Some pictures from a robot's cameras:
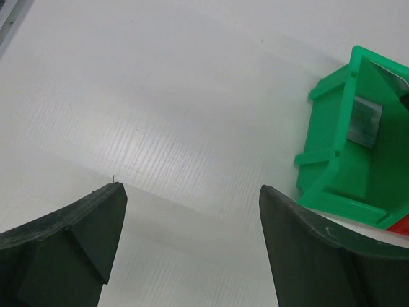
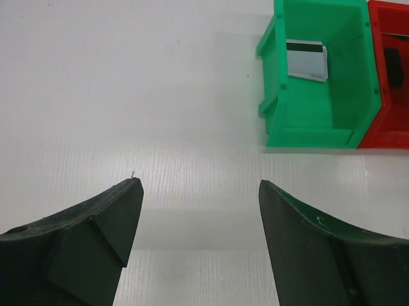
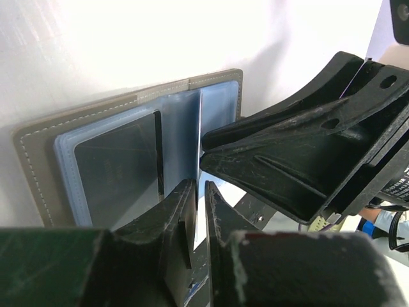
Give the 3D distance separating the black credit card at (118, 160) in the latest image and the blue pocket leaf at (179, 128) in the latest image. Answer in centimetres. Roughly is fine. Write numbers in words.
Five centimetres
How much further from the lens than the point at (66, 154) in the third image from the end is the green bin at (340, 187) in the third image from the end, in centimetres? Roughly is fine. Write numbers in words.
Six centimetres
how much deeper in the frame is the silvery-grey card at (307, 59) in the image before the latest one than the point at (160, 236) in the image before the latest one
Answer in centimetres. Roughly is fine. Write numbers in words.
Five centimetres
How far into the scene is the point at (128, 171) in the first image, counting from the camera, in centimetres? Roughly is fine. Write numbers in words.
Thirty-one centimetres
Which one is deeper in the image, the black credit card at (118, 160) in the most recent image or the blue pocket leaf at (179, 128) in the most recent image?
The blue pocket leaf
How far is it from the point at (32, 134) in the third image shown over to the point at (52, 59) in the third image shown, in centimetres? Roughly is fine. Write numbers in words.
Three centimetres
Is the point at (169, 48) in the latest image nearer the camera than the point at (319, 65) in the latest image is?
Yep
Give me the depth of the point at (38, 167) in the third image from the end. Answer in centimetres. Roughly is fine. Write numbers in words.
Thirty centimetres
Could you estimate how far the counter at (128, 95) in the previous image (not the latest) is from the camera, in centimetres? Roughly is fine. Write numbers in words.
Thirty-three centimetres
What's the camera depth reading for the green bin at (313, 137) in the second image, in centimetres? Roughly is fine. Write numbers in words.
Thirty centimetres
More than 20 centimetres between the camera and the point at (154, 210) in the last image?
Nope
